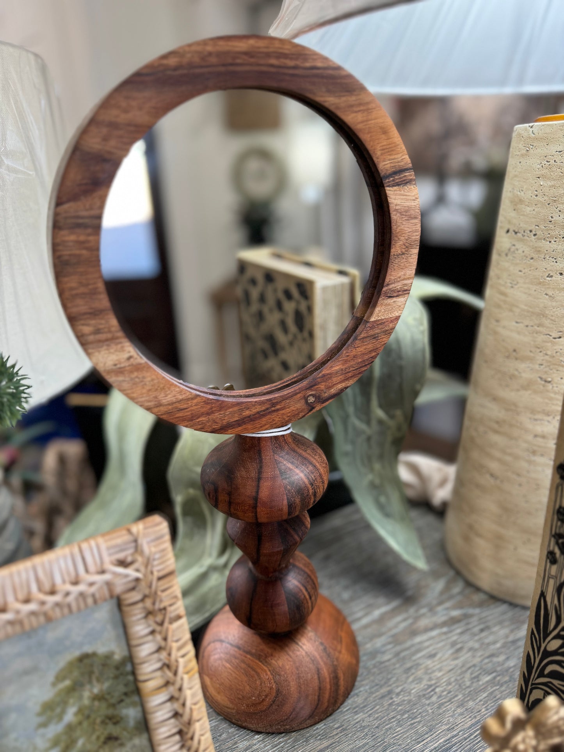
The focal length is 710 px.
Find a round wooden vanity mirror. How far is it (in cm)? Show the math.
Location: (263, 458)
Opposite edges: (221, 42), (284, 726)
Apparent size = sqrt((284 - 221)**2 + (726 - 42)**2) = 687 px
Physical size ~ 38.4 cm
Distance from the camera = focal length * physical size / apparent size = 710 * 38.4 / 687 = 39.7 cm
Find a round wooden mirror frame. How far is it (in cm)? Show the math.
Location: (132, 126)
Opposite edges: (195, 427), (267, 39)
Apparent size = sqrt((267 - 195)**2 + (427 - 39)**2) = 395 px
Physical size ~ 20.0 cm
Distance from the camera = focal length * physical size / apparent size = 710 * 20.0 / 395 = 35.9 cm
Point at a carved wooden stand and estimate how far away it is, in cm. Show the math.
Location: (274, 591)
Opposite edges: (262, 435), (283, 729)
Apparent size = sqrt((283 - 262)**2 + (729 - 435)**2) = 295 px
Physical size ~ 18.5 cm
Distance from the camera = focal length * physical size / apparent size = 710 * 18.5 / 295 = 44.5 cm
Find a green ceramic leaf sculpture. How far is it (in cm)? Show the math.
Location: (384, 431)
Opposite edges: (382, 537), (409, 298)
Apparent size = sqrt((409 - 382)**2 + (537 - 298)**2) = 241 px
Physical size ~ 18.8 cm
Distance from the camera = focal length * physical size / apparent size = 710 * 18.8 / 241 = 55.4 cm
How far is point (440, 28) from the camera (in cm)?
60.2
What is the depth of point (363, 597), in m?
0.562
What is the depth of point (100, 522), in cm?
60.7
